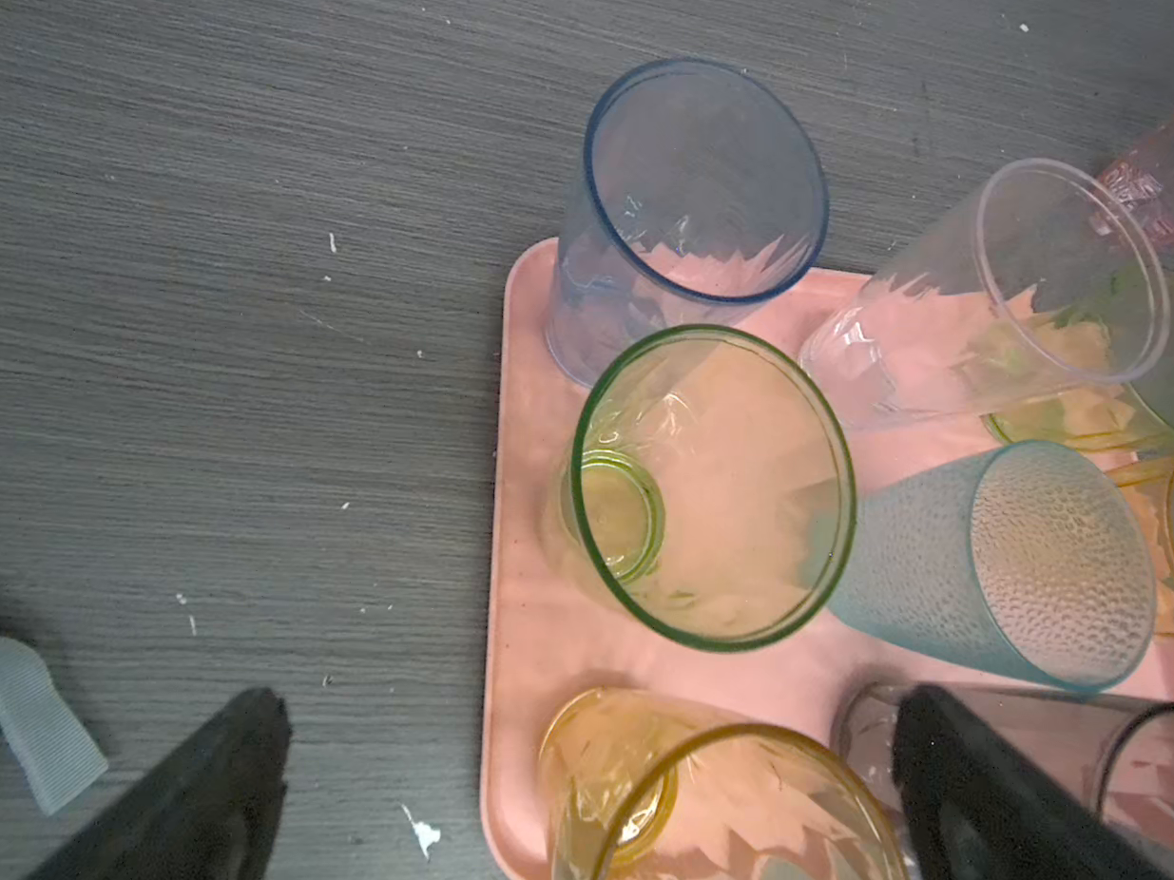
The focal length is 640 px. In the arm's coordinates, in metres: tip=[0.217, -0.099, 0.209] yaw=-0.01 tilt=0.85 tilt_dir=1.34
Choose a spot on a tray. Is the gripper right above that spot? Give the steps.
Tray: at (566, 646)
Going straight down, the gripper lands at: (469, 654)
Error right in the picture ≈ 0.042 m
Error up in the picture ≈ 0.003 m
Picture right, in the arm's axes = (cos(yaw), sin(yaw)) = (cos(-0.01), sin(-0.01)) = (1.000, -0.010)
Picture up, in the arm's axes = (-sin(yaw), cos(yaw)) = (0.010, 1.000)
Move = error right * picture right + error up * picture up = 0.042 * (1.000, -0.010) + 0.003 * (0.010, 1.000) = (0.042, 0.003) m
Goal = tip + move = (0.217, -0.099) + (0.042, 0.003) = (0.259, -0.096) m
Length of the move = sqrt(0.042^2 + 0.003^2) = 0.042 m
Lined up (within 0.02 m)? 0.042 >= 0.02, so no
